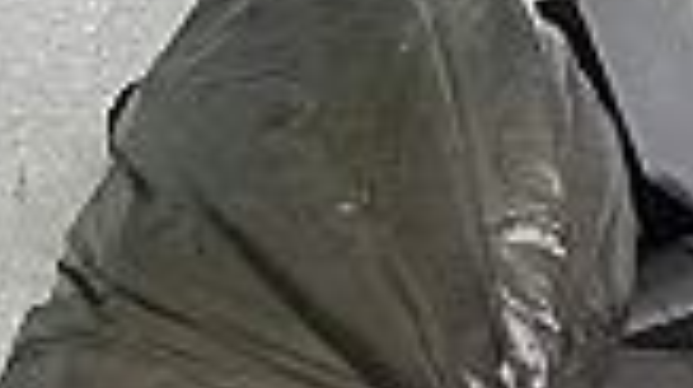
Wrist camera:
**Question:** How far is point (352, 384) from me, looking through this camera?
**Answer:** About 15.4 centimeters from the camera.

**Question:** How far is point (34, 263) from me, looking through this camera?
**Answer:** About 67.6 centimeters from the camera.

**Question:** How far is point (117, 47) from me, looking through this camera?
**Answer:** About 71.5 centimeters from the camera.

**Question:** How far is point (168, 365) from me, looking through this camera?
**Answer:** About 17.6 centimeters from the camera.

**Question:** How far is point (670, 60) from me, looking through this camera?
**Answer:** About 51.1 centimeters from the camera.

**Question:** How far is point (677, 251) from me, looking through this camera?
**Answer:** About 43.2 centimeters from the camera.

